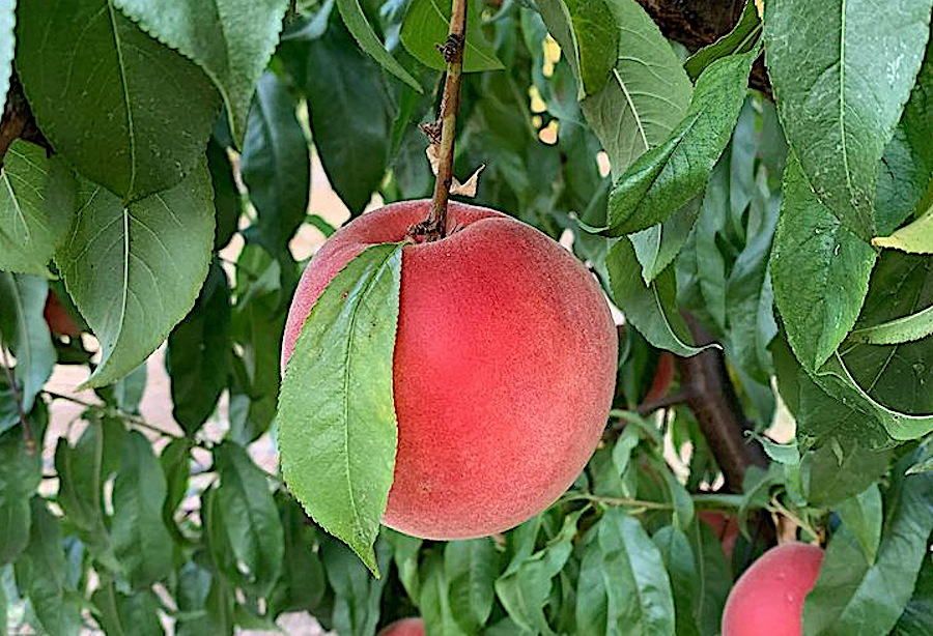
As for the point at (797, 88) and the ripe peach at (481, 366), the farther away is the ripe peach at (481, 366).
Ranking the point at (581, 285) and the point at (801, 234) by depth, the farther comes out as the point at (581, 285).
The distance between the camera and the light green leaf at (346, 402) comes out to 37.3 centimetres.
